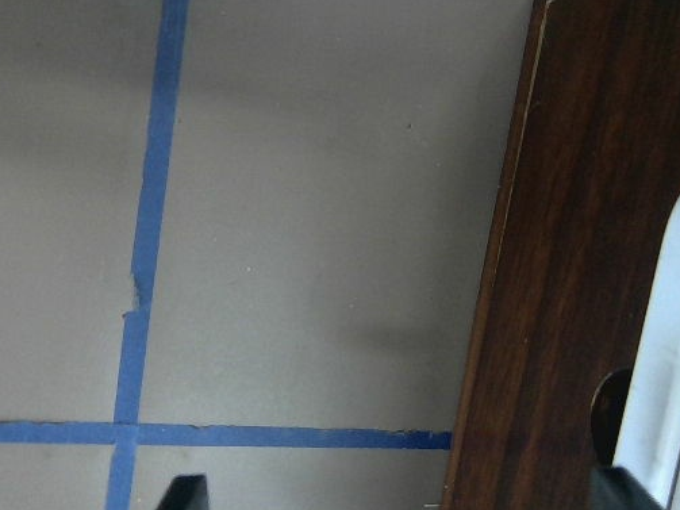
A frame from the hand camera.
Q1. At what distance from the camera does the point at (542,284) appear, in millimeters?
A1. 262 mm

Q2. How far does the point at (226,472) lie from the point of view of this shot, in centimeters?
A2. 29.1 cm

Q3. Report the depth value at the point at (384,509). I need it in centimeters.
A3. 31.9 cm

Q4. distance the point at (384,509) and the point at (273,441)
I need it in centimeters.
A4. 7.2 cm

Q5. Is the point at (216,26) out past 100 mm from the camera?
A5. Yes

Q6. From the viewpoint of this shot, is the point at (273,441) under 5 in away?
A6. No

